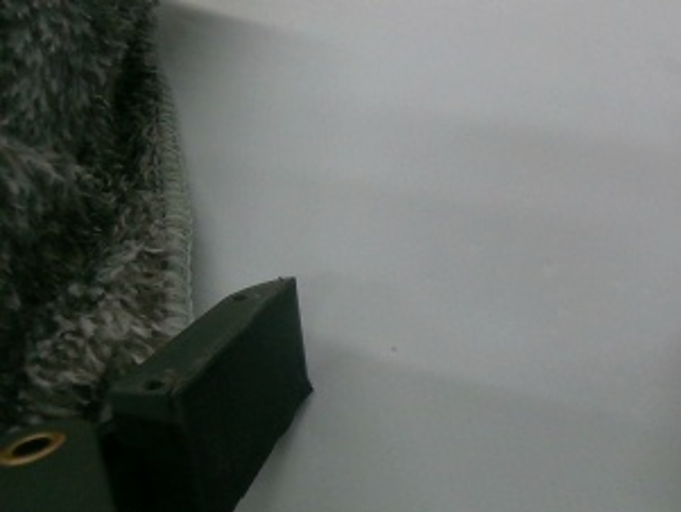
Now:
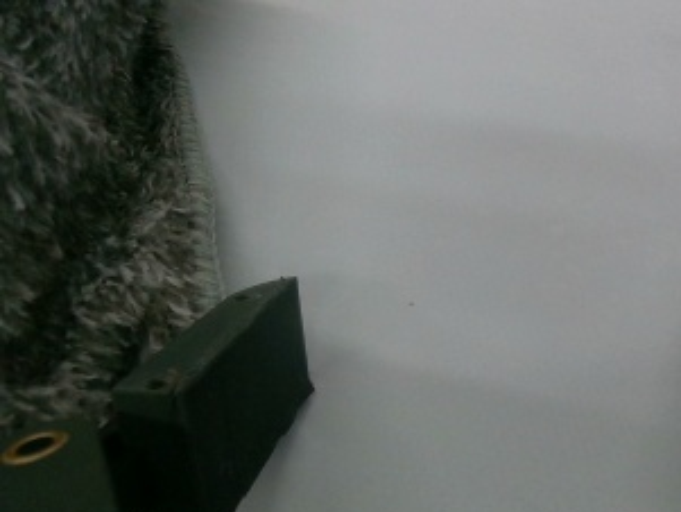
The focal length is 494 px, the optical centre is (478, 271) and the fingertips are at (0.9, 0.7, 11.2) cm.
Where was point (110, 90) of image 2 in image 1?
[85, 121]
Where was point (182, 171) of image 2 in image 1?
[159, 204]
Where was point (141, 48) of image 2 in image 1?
[123, 72]
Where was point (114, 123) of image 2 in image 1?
[90, 153]
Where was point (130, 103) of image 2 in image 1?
[109, 130]
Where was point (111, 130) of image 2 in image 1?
[86, 162]
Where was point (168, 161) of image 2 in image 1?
[145, 195]
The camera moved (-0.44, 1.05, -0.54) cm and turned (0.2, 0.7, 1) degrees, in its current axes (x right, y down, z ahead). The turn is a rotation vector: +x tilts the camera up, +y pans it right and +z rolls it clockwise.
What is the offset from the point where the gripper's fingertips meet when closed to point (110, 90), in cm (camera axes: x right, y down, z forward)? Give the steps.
Same point in image 1: (85, 121)
Lens distortion: small
With the camera's turn undone = (85, 121) rotated by (-0.2, -0.7, -1) degrees = (73, 128)
Parallax in y = 128 − 90 = 38 px
Pixels from centre = 128 − 271 = -143 px
Depth = (focal length × move down − pixels from centre × move ahead) / parallax = (494 × 1.05 − (-143) × (-0.54)) / 38 = (518.7 − 77.22) / 38 = 441.48 / 38 = 11.6 cm
Right of the camera ≈ -8.8 cm
Down from the camera ≈ -4.3 cm
From the fingertips = (right, down, depth) − fingertips = (-8.8, -4.3, 11.6) − (0.9, 0.7, 11.2) = (-9.7, -5.0, 0.4) cm
Is that point where the fingertips would close? no
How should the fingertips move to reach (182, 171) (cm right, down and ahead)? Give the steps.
Same point in image 1: (159, 204)
Lens distortion: small
With the camera's turn undone = (159, 204) rotated by (-0.2, -0.7, -1) degrees = (149, 211)
Parallax in y = 211 − 171 = 40 px
Pixels from centre = 211 − 271 = -60 px
Depth = (focal length × move down − pixels from centre × move ahead) / parallax = (494 × 1.05 − (-60) × (-0.54)) / 40 = (518.7 − 32.4) / 40 = 486.3 / 40 = 12.2 cm
Right of the camera = (x − centre x) × depth / focal length = (182 − 478) × 12.2 / 494 = -7.3 cm
Down from the camera = (y − centre y) × depth / focal length = (171 − 271) × 12.2 / 494 = -2.5 cm
From the fingertips = (right, down, depth) − fingertips = (-7.3, -2.5, 12.2) − (0.9, 0.7, 11.2) = (-8.2, -3.2, 1.0) cm
Is that point where the fingertips would close? no
